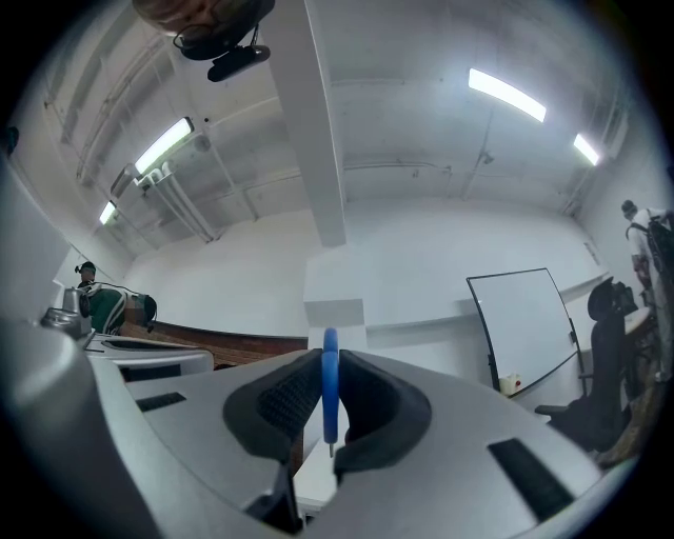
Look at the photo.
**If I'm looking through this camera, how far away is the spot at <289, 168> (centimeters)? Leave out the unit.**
183.4

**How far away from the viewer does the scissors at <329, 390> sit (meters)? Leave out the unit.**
0.089

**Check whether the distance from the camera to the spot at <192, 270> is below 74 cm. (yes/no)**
No

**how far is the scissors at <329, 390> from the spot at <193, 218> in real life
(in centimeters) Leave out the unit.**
287.0

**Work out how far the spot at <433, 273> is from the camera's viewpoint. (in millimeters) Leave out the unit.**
1250

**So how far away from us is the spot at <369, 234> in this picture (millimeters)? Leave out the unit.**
1624

